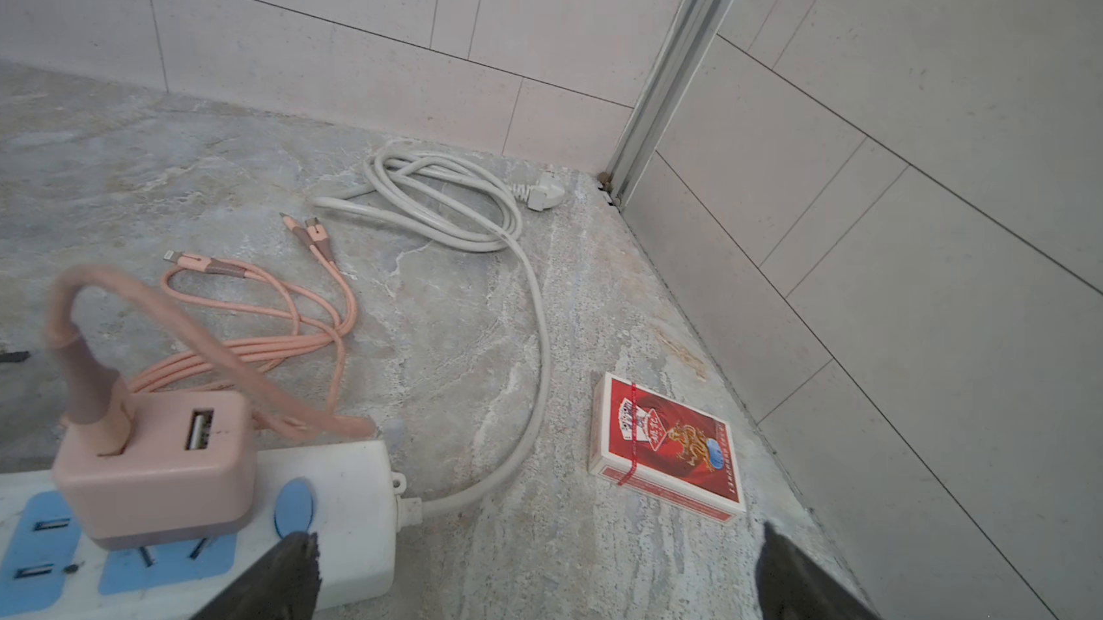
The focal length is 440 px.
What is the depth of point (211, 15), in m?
0.36
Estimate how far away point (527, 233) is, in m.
0.39
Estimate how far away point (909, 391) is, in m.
0.30
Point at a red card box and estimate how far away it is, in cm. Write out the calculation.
Location: (667, 451)
Opposite edges: (596, 421), (740, 478)
Size in pixels = √((740 - 596)² + (478 - 421)²) = 155 px
Physical size ≈ 9.2 cm
Depth = focal length · physical size / size in pixels = 440 · 9.2 / 155 = 26.1 cm
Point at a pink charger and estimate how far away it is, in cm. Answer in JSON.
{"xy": [153, 477], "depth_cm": 11.6}
